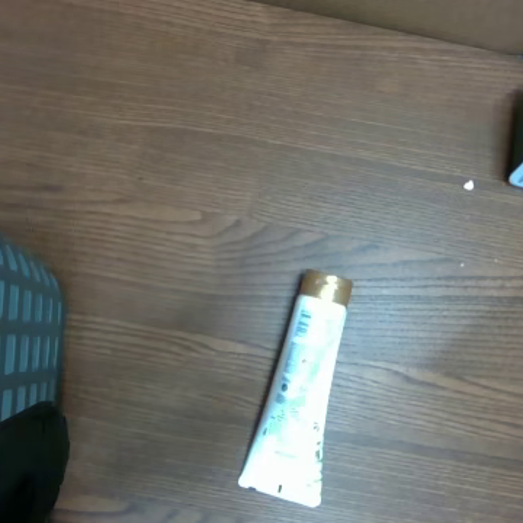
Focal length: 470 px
How far off is the tube located at (x=281, y=472) from the fingertips in each gripper direction in cm? Use signs: + is right and up and forward.
-2.4, -29.2, 23.3
